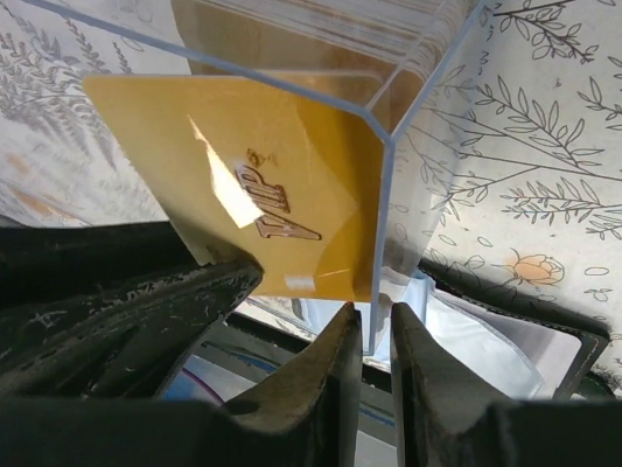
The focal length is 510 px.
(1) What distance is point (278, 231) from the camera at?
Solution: around 12.6 centimeters
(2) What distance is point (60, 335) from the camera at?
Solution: around 11.2 centimeters
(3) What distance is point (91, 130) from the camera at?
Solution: around 28.0 centimeters
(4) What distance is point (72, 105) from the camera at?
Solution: around 27.0 centimeters
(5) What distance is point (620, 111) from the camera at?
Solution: around 11.7 centimeters
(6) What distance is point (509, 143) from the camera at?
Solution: around 14.2 centimeters
